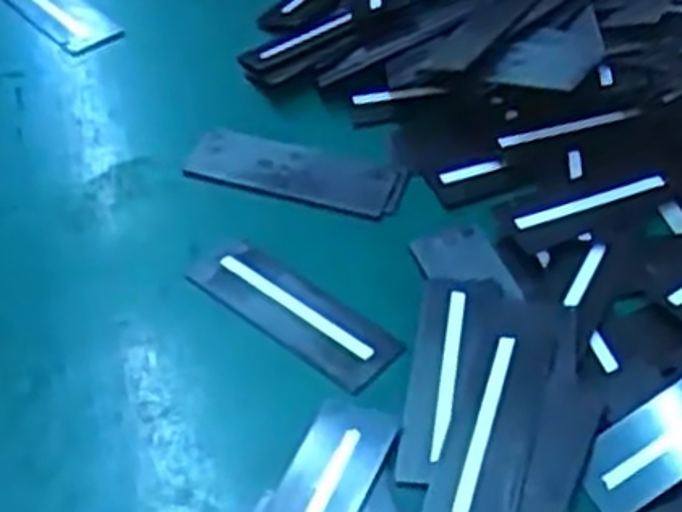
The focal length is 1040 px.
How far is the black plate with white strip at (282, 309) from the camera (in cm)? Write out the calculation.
Endpoints: (210, 253), (381, 373)
Actual span ≈ 8.3 cm
Apparent span = √((381 − 210)² + (373 − 253)²) = 209 px
Distance = focal length × actual span ÷ apparent span = 1040 × 8.3 ÷ 209 = 41.3 cm
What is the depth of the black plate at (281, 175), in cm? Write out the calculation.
Endpoints: (192, 150), (400, 196)
Actual span ≈ 9.5 cm
Apparent span = √((400 − 192)² + (196 − 150)²) = 213 px
Distance = focal length × actual span ÷ apparent span = 1040 × 9.5 ÷ 213 = 46.4 cm
